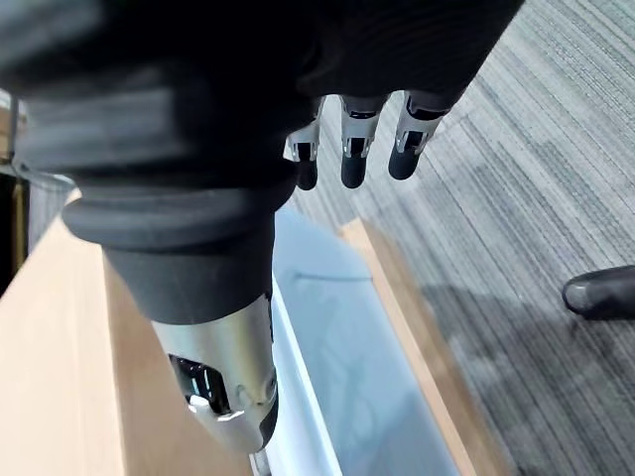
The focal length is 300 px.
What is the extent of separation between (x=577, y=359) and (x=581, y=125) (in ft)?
1.26

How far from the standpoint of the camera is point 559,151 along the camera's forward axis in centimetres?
51.2

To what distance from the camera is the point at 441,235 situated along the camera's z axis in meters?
0.58

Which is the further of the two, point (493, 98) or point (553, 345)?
point (493, 98)

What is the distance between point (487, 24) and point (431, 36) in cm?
1.4

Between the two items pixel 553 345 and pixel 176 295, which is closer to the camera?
pixel 176 295

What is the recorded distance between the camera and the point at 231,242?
61 mm

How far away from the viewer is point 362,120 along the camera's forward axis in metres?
0.14

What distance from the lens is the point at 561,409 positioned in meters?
0.46

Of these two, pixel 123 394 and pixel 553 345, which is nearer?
pixel 123 394

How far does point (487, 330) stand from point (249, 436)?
54.8 centimetres

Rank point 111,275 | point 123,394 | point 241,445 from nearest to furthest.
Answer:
point 241,445 < point 123,394 < point 111,275

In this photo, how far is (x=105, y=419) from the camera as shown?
13.6 centimetres

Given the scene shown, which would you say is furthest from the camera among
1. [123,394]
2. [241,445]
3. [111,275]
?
[111,275]

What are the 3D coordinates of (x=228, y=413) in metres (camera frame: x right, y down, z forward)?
(-0.022, 0.044, 0.081)

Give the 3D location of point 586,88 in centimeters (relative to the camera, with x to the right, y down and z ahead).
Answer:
(47.2, -27.4, 50.6)

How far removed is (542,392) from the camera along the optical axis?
18.57 inches

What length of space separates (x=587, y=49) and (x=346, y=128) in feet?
2.16

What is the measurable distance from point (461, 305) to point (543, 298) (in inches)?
4.76

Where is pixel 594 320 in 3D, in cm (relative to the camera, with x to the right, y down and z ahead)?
(43.4, 11.0, 45.5)

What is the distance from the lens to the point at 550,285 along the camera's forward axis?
48.9cm

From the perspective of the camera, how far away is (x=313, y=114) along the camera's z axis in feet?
0.23

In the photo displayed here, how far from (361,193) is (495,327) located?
1.211ft
